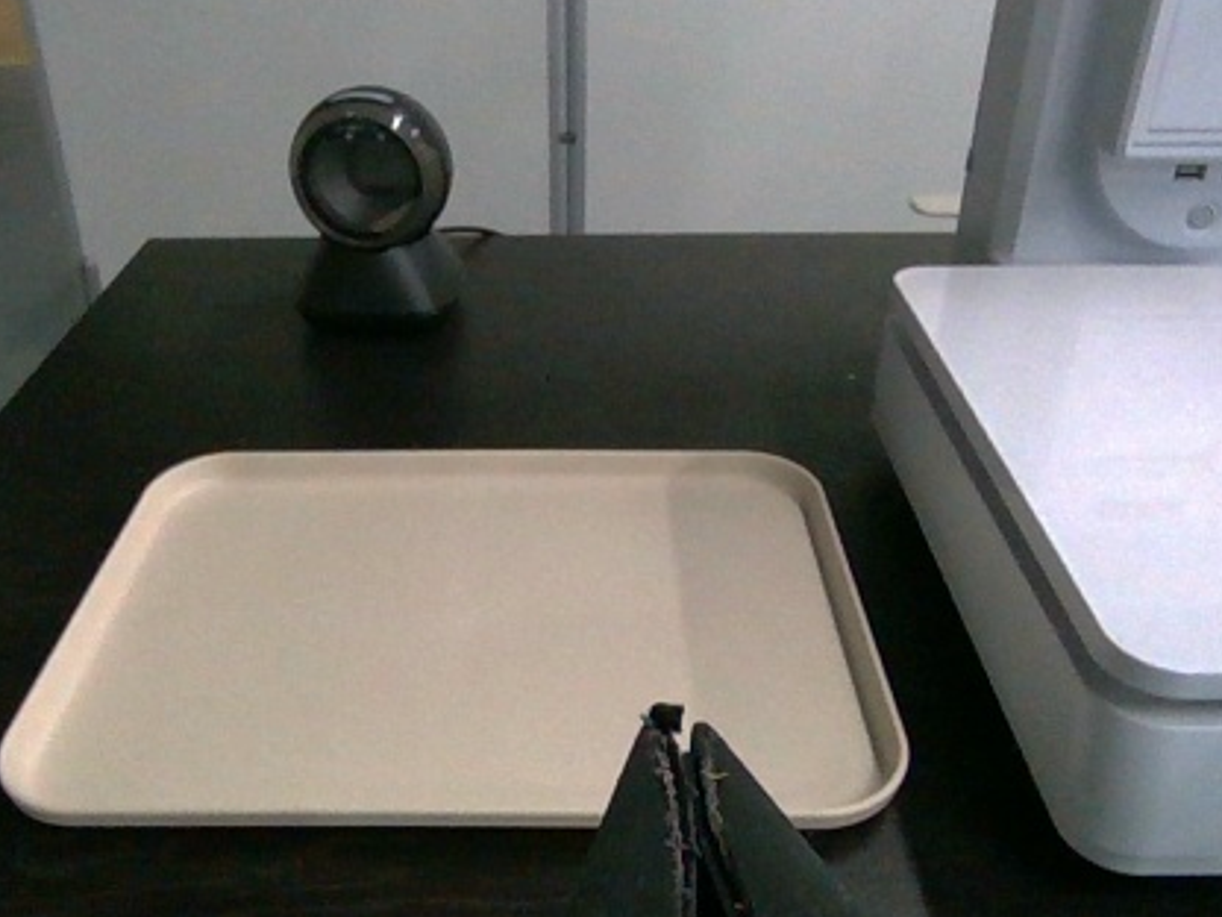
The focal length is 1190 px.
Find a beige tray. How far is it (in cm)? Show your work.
Position in the image: (368, 633)
Edge pixels: (63, 639), (870, 639)
Span in the image = 870 - 63 = 807 px
Real span ~ 30.3 cm
Depth = focal length * real span / span in the image = 1190 * 30.3 / 807 = 44.7 cm
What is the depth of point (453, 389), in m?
0.640
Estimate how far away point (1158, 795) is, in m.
0.326
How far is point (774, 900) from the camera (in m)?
0.077
